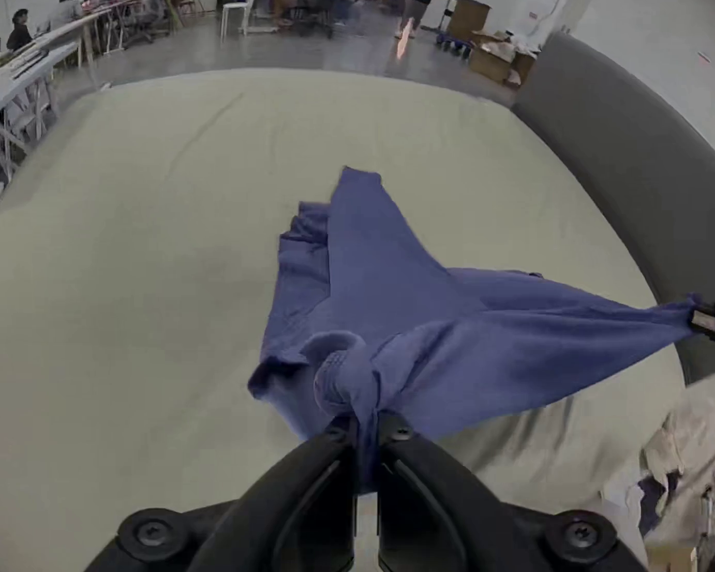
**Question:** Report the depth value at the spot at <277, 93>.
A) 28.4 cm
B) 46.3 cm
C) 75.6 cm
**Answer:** C) 75.6 cm

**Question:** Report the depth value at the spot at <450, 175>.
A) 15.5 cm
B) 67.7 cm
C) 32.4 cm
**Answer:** B) 67.7 cm

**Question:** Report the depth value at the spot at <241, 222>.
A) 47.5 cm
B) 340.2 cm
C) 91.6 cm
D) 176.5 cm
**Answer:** A) 47.5 cm

